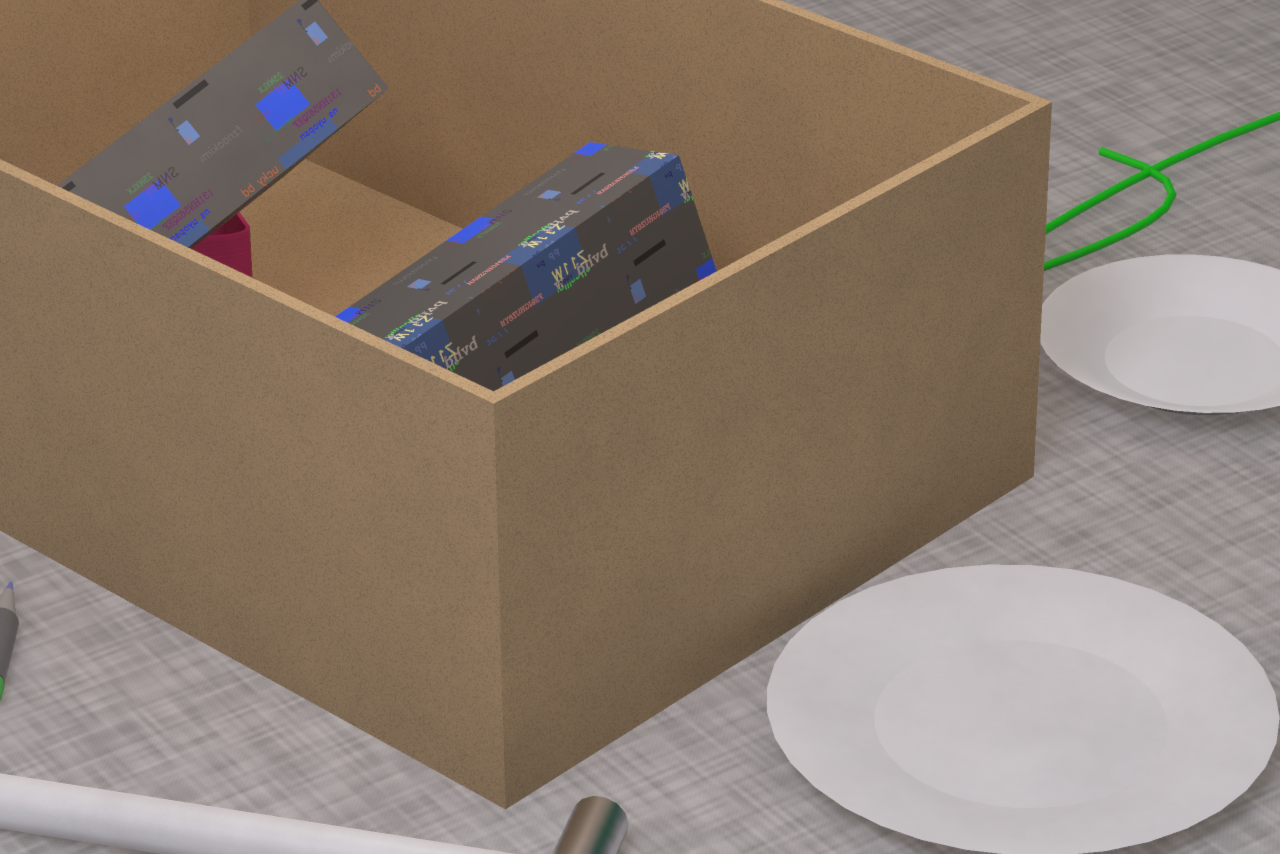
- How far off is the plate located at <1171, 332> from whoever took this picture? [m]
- 2.3 m
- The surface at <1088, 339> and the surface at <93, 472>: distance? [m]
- 0.6 m
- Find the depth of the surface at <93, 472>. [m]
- 2.1 m
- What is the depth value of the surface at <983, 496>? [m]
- 2.2 m
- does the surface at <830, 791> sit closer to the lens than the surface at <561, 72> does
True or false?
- true
